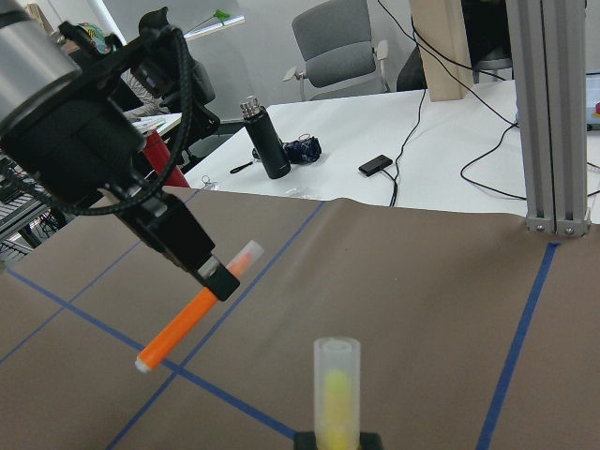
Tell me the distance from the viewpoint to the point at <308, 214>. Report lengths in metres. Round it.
0.81 m
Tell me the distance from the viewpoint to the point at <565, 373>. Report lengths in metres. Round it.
0.42 m
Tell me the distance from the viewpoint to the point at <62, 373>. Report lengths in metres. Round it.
0.71 m
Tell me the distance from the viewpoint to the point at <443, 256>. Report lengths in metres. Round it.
0.60 m
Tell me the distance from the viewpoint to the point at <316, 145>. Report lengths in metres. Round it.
1.21 m
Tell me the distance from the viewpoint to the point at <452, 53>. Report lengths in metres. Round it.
1.13 m
